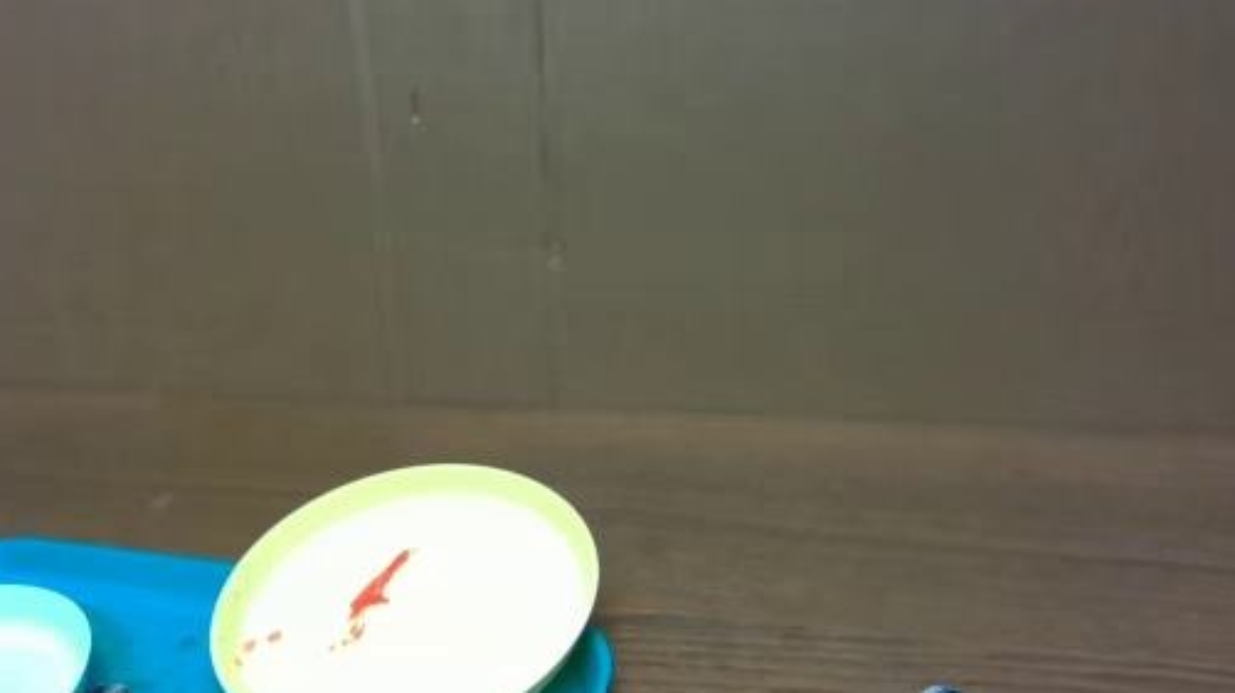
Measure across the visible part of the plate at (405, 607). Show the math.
True span ≈ 18.0 cm
Edge pixels: (218, 673), (593, 549)
Span in pixels = √((593 - 218)² + (673 - 549)²) = 395 px
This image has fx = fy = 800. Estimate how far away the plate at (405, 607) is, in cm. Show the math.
Depth = focal length · true span / span in pixels = 800 · 18.0 / 395 = 36.5 cm
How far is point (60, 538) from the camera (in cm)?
52.2
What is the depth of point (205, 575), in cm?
45.1
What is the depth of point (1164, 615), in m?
0.38
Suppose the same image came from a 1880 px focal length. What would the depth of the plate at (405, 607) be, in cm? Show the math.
Depth = focal length · true span / span in pixels = 1880 · 18.0 / 395 = 85.7 cm
